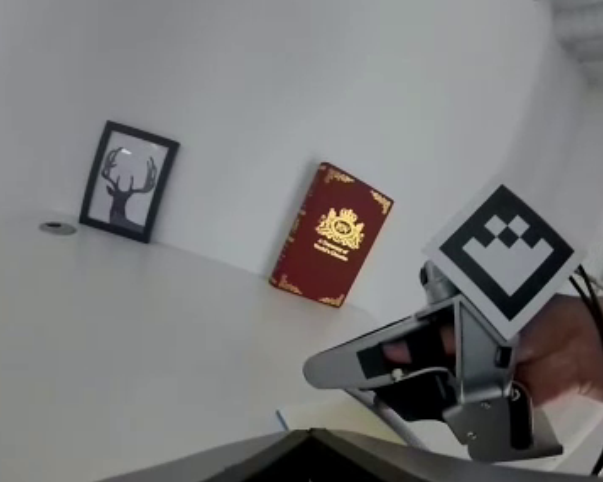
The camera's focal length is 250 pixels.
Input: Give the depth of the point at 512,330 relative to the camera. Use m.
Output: From the viewpoint of this photo, the point at 512,330 is 0.100 meters away.
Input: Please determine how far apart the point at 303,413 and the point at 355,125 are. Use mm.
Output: The distance from the point at 303,413 to the point at 355,125 is 542 millimeters.
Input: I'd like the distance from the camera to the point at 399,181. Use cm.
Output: In camera coordinates, the point at 399,181 has a depth of 59.2 centimeters.
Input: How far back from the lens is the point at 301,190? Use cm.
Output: The range from the camera to the point at 301,190 is 54.5 centimeters.
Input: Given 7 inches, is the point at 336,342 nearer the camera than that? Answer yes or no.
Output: No.
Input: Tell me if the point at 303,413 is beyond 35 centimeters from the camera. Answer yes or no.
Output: No.
